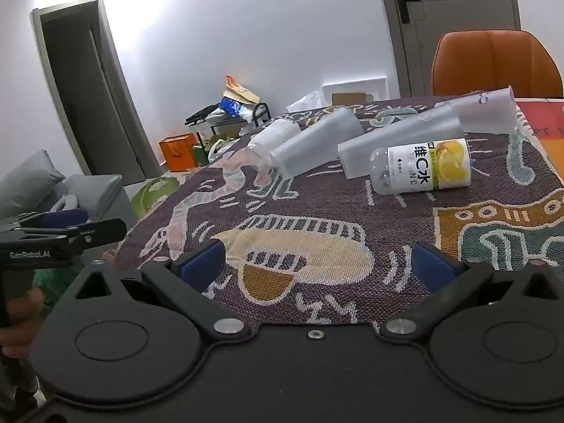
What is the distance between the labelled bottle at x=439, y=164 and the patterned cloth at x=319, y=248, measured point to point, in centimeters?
approx 17.2 cm
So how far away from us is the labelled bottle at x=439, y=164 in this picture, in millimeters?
Somewhere near 327 mm.
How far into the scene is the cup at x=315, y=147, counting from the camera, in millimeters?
Depth: 478 mm.
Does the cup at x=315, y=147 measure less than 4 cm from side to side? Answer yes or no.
no
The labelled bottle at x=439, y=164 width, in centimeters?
Around 5.9 cm, I'd say.
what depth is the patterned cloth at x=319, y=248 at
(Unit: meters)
I'd say 0.327 m.
